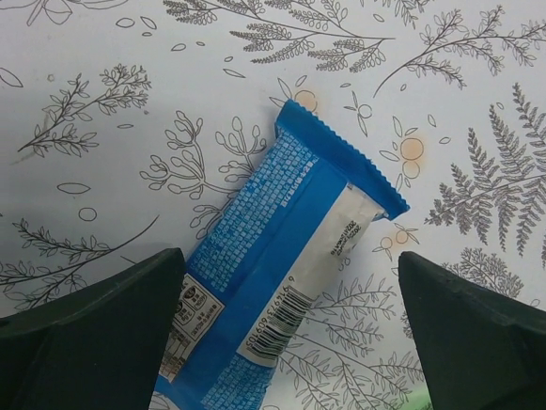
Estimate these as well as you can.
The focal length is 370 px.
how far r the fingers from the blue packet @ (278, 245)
The gap is 0.011 meters.
